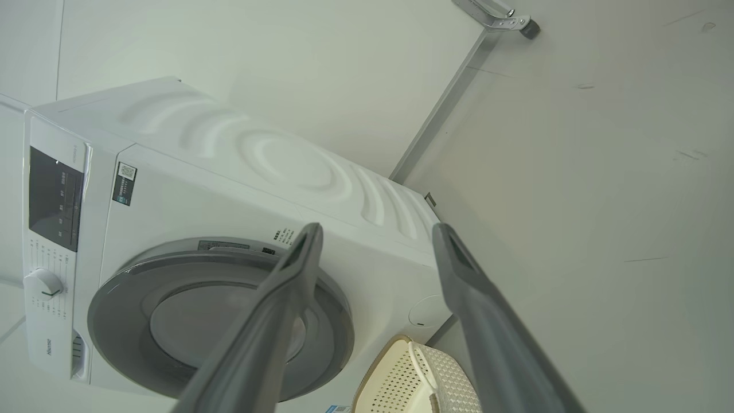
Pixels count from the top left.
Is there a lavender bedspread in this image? Nope
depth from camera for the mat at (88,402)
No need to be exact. Mat not visible
Find the machine and give the pixel. (229,166)
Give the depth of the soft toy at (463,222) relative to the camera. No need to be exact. Not in this picture
depth of the surface at (336,346)
No need to be exact. 59 cm
